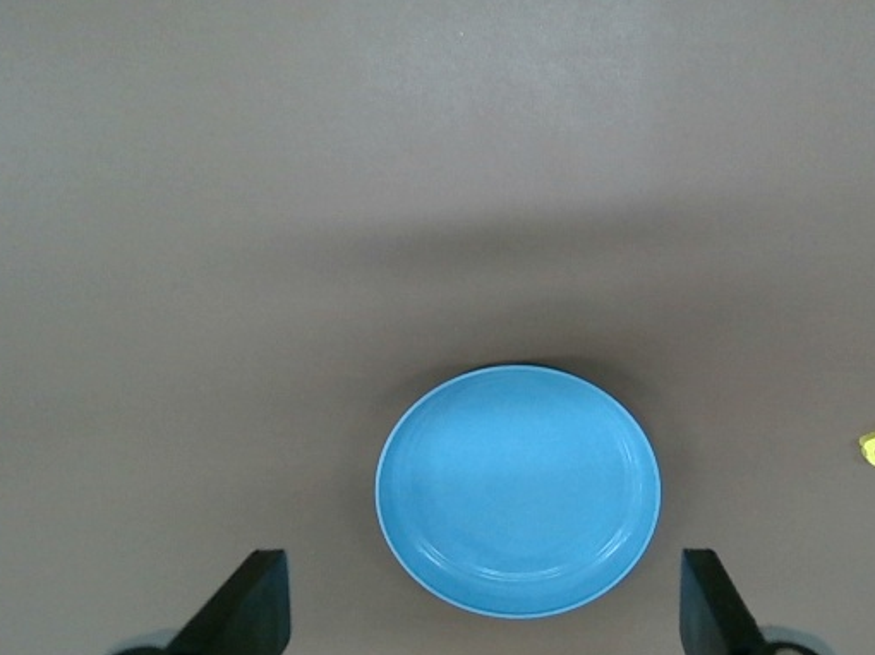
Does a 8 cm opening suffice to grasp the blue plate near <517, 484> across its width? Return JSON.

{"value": false}

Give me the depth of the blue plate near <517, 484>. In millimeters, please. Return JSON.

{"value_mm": 479}

